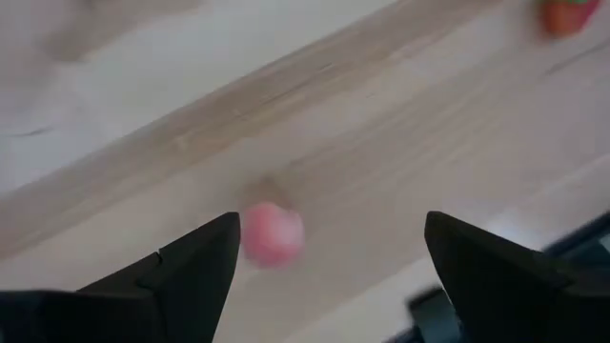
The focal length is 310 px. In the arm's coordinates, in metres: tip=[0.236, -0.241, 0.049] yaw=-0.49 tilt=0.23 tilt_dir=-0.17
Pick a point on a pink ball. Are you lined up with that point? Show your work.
Pink ball: pixel (274, 234)
Spot straight below the gripper: (303, 181)
Error right in the picture: about -0.019 m
Error up in the picture: about -0.018 m
Picture right, in the arm's axes = (cos(yaw), sin(yaw)) = (cos(-0.49), sin(-0.49)) = (0.882, -0.471)
Picture up, in the arm's axes = (-sin(yaw), cos(yaw)) = (0.471, 0.882)
Move = error right * picture right + error up * picture up = -0.019 * (0.882, -0.471) + (-0.018) * (0.471, 0.882) = (-0.025, -0.007) m
New position = tip + move = (0.236, -0.241) + (-0.025, -0.007) = (0.211, -0.248) m
Length of the move = sqrt((-0.025)^2 + (-0.007)^2) = 0.026 m
Lined up (within 0.02 m)? 0.026 >= 0.02, so no
